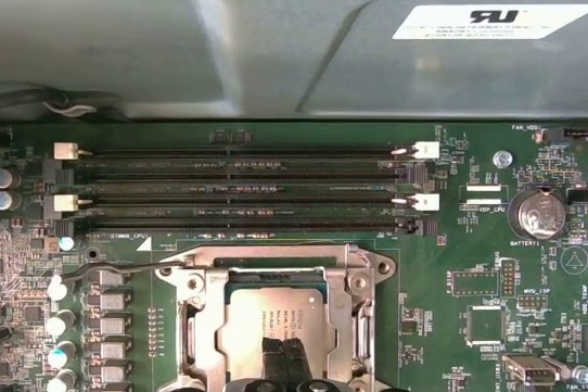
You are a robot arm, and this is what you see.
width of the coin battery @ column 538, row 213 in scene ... 1 in.
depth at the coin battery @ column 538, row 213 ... 7 in.
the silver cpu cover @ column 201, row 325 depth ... 7 in.
